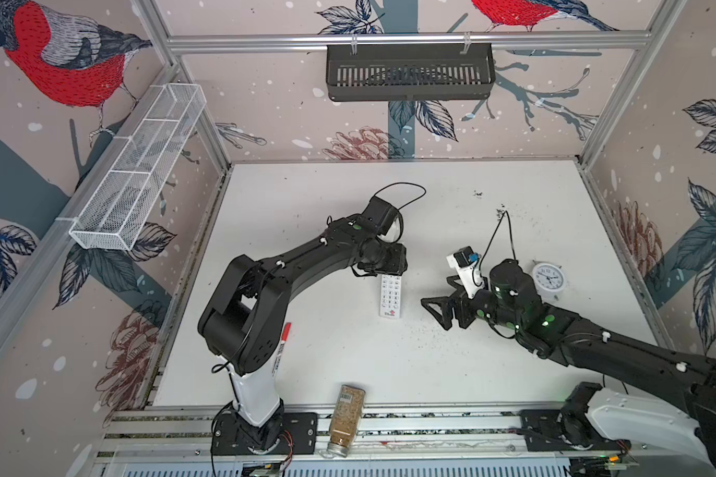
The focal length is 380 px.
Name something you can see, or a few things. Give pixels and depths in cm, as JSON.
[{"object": "glass spice jar", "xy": [347, 415], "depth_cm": 72.8}]
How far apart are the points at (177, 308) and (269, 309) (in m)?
0.672
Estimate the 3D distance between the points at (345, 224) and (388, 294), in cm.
28.1
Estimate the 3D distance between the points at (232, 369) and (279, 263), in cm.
15.5
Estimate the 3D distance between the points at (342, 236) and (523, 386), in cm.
53.5
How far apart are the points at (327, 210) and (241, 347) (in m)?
0.673
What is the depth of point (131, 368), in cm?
83.8
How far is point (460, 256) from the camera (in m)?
0.720
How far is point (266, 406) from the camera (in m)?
0.626
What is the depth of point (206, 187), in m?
1.229
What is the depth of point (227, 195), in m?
1.184
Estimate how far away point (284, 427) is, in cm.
75.3
